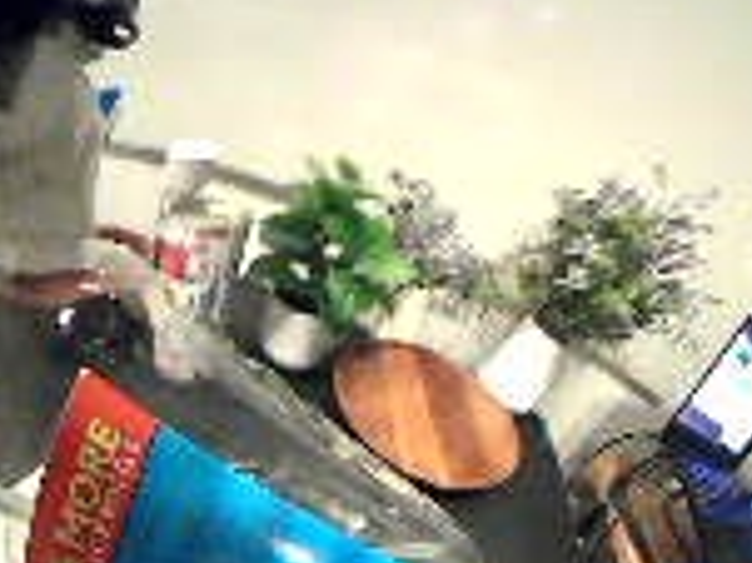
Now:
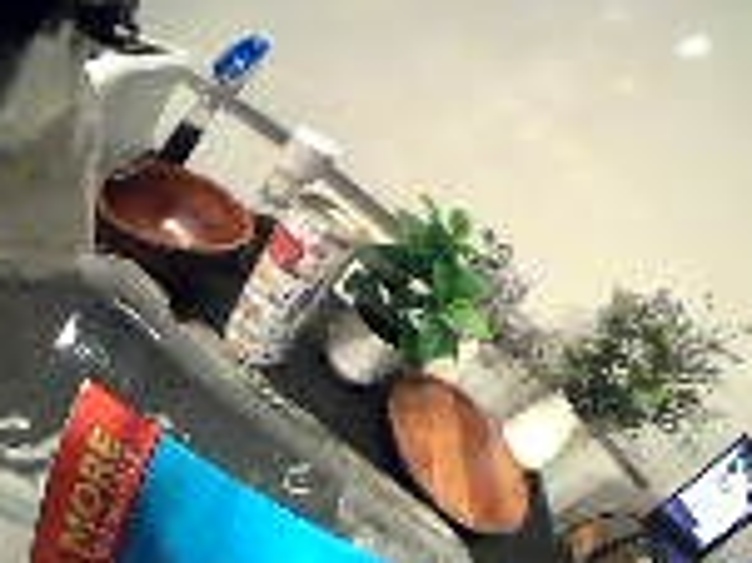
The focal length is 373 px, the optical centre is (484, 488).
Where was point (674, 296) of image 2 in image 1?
[623, 181]
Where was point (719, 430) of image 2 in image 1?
[716, 319]
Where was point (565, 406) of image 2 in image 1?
[538, 332]
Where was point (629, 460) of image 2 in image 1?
[628, 375]
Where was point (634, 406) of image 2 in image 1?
[609, 310]
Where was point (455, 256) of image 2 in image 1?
[351, 205]
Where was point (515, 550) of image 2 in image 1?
[518, 500]
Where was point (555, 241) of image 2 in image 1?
[474, 163]
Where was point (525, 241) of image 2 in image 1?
[443, 173]
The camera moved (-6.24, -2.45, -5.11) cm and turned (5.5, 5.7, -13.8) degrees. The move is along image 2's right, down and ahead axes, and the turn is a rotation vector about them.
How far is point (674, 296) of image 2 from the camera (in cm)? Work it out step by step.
Same point in image 1: (623, 181)
Lens distortion: too large to triangulate
Depth by eye ≈ 54.5 cm
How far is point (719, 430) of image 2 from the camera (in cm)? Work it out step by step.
Same point in image 1: (716, 319)
Lens distortion: too large to triangulate
Depth by eye ≈ 72.8 cm
